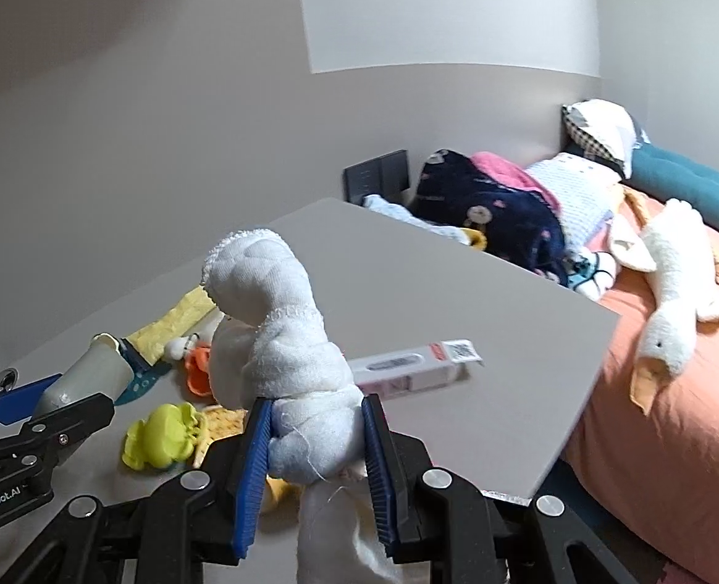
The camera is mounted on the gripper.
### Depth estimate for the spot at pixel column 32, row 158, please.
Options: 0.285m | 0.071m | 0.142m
0.285m

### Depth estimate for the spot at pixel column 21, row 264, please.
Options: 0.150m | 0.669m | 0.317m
0.317m

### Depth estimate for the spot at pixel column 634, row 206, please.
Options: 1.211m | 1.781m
1.211m

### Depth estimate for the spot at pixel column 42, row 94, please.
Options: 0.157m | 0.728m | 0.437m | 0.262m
0.262m

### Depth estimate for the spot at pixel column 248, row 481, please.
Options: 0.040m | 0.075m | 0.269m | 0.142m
0.075m

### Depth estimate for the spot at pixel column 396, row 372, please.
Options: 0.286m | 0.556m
0.286m

